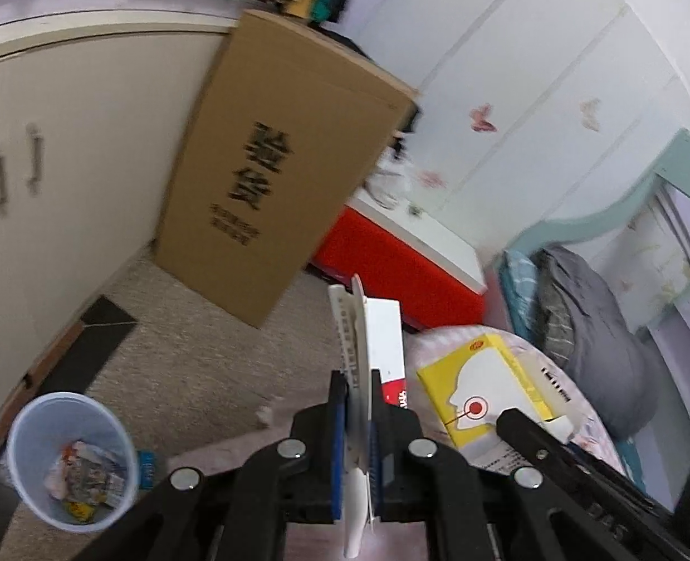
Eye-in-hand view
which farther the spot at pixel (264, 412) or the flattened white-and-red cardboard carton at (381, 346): The spot at pixel (264, 412).
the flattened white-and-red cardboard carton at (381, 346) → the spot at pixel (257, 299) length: 91.3 cm.
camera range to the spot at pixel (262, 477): 6.5 cm.
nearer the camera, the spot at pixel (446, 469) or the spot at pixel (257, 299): The spot at pixel (446, 469).
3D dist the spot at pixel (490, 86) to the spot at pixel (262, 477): 145.7 cm.
